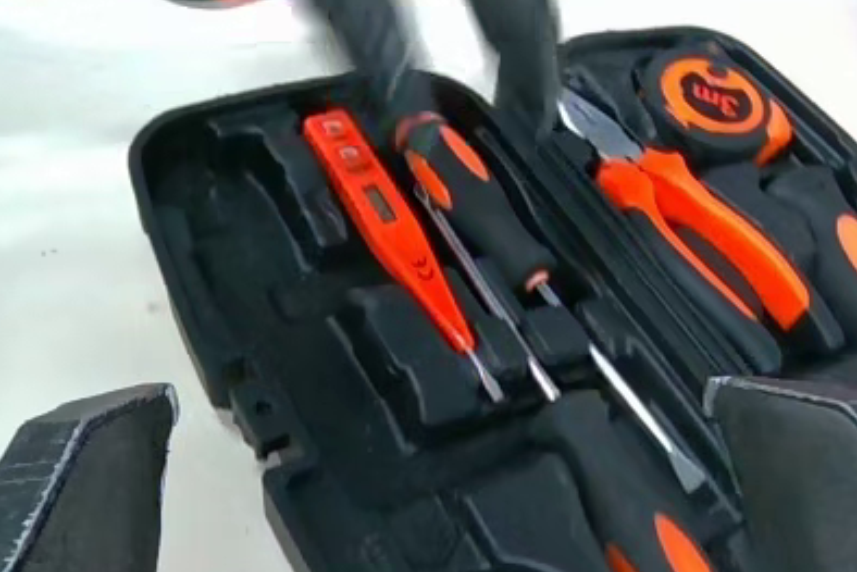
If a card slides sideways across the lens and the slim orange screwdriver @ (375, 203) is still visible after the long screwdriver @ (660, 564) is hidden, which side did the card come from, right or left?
Right
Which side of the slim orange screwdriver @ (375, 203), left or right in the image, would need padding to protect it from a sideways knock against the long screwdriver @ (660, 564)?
Right
